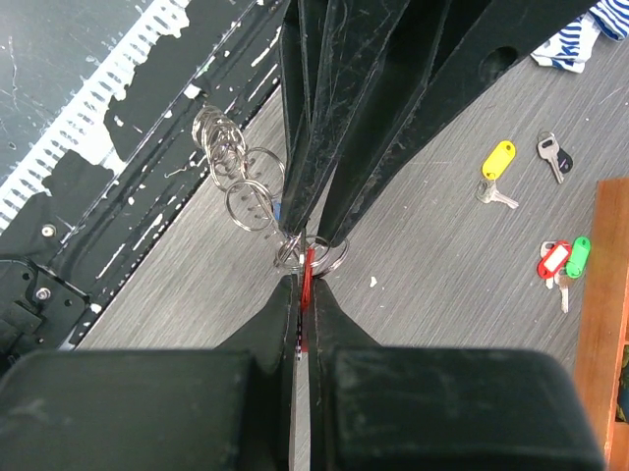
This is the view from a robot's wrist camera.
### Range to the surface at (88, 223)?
342 millimetres

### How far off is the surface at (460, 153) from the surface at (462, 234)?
85 millimetres

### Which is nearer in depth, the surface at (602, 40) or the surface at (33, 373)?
The surface at (33, 373)

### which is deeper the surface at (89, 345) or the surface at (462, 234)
The surface at (462, 234)

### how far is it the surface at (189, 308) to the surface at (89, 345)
93 millimetres

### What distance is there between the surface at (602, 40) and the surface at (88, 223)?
573 millimetres

